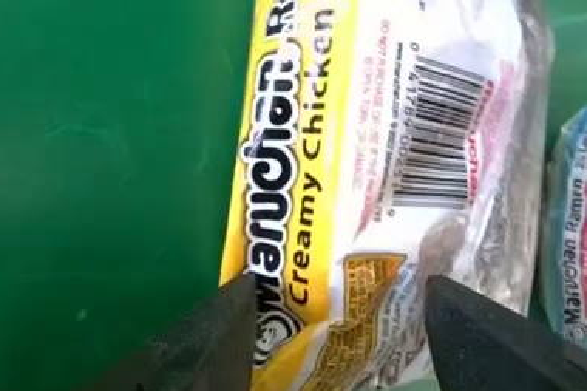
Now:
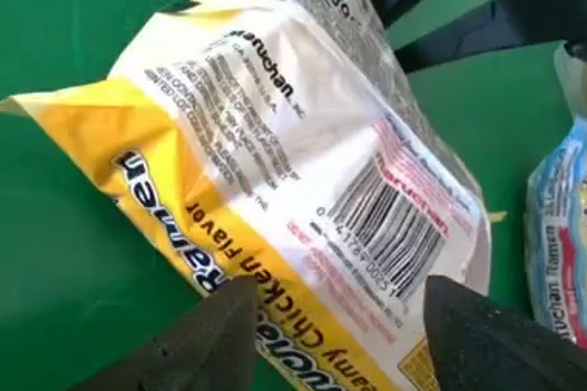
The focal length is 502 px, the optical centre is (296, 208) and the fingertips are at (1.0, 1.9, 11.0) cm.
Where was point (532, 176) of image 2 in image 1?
[567, 125]
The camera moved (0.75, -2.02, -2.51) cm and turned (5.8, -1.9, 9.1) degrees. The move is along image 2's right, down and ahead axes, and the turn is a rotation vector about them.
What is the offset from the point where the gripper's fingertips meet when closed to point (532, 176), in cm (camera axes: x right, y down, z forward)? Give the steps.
In image 1: (567, 125)
Lens distortion: small
With the camera's turn undone = (567, 125) rotated by (-5.8, 1.9, -9.1) degrees = (572, 132)
Parallax in y = 132 - 176 = -44 px
Pixels from centre = 132 - 208 = -76 px
Depth = (focal length · move down - pixels from centre · move ahead) / parallax = (502 · (-2.02) - (-76) · (-2.51)) / (-44) = (-1014.04 - 190.76) / (-44) = -1204.8 / (-44) = 27.4 cm
Right of the camera = (x - centre x) · depth / focal length = (532 - 296) · 27.4 / 502 = 12.9 cm
Down from the camera = (y - centre y) · depth / focal length = (176 - 208) · 27.4 / 502 = -1.7 cm
From the fingertips = (right, down, depth) - fingertips = (12.9, -1.7, 27.4) - (1.0, 1.9, 11.0) = (11.9, -3.6, 16.4) cm
Between the fingers? no
